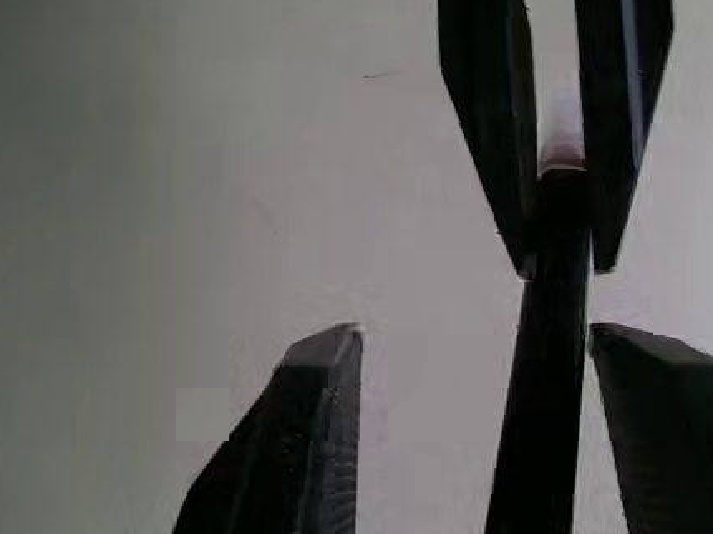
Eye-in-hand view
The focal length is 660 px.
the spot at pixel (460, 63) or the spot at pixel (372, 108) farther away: spot at pixel (372, 108)
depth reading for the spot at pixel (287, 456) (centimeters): 6.7
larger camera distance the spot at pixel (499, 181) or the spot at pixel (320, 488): spot at pixel (499, 181)
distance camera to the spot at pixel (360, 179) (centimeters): 22.6
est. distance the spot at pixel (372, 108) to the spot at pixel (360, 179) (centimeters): 3.1
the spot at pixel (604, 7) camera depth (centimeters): 10.2
